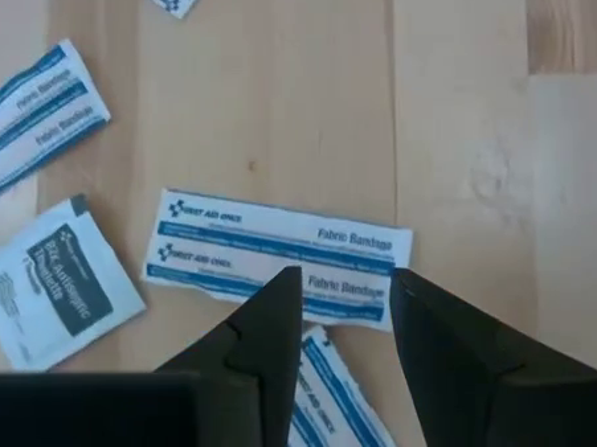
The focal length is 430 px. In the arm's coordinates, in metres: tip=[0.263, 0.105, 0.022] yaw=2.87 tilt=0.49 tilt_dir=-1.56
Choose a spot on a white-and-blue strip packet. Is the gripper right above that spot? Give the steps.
White-and-blue strip packet: at (268, 241)
Going straight down, the gripper lands at: (352, 278)
Error right in the image ≈ -0.028 m
Error up in the image ≈ 0.013 m
Image right, in the arm's axes = (cos(yaw), sin(yaw)) = (cos(2.87), sin(2.87)) = (-0.963, 0.268)
Image up, in the arm's axes = (-sin(yaw), cos(yaw)) = (-0.268, -0.963)
Move = error right × image right + error up × image up = -0.028 × (-0.963, 0.268) + 0.013 × (-0.268, -0.963) = (0.023, -0.020) m
New position = tip + move = (0.263, 0.105) + (0.023, -0.020) = (0.286, 0.085) m
Distance to move = √(0.023² + (-0.020)²) = 0.030 m
Lined up (within 0.02 m)? 0.030 ≥ 0.02, so no
